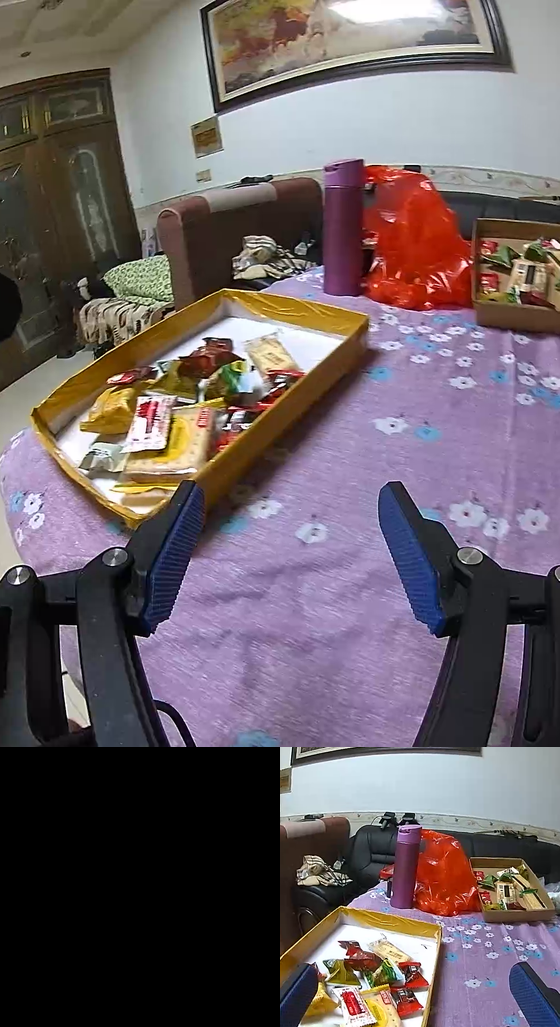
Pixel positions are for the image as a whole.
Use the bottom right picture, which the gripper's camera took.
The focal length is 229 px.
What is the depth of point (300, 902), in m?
1.430
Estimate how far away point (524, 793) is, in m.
1.615
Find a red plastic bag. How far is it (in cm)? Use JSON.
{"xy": [447, 873], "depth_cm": 59.5}
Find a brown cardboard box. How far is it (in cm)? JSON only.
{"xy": [517, 916], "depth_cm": 54.0}
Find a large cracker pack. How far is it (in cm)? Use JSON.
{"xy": [380, 1019], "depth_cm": 25.5}
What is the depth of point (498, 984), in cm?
35.8
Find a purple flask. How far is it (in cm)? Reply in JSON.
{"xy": [406, 868], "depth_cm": 59.3}
